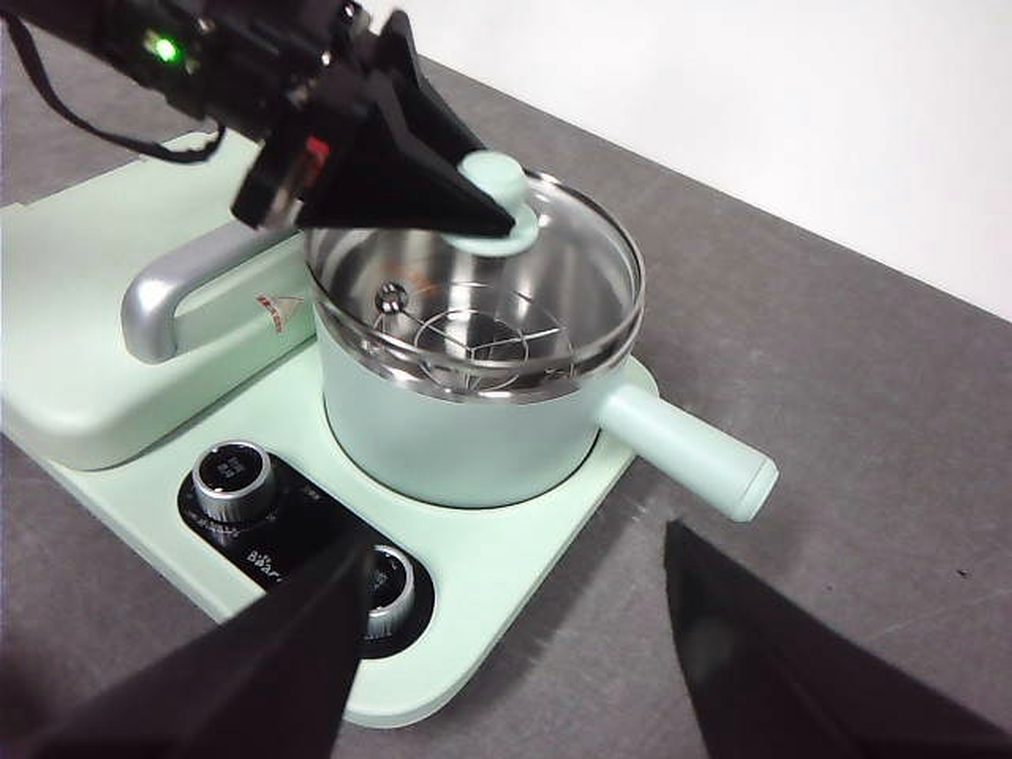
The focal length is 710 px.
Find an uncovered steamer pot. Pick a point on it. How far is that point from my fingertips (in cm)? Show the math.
Where the fingertips would meet: at (524, 548), depth ≈ 12.3 cm
Uncovered steamer pot: at (419, 386), depth ≈ 28.8 cm
Forward = object depth − fingertip depth = 28.8 − 12.3 = 16.5 cm
Right of the fingertips ≈ -4.1 cm
Down from the fingertips ≈ -2.6 cm
Straight-line distance = √(forward² + right² + down²) = √(16.5² + (-4.1)² + (-2.6)²) = 17.2 cm
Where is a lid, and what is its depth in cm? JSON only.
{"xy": [445, 315], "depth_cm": 38.8}
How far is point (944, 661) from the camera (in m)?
0.388
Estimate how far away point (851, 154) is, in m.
0.620
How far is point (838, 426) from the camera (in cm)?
50.1
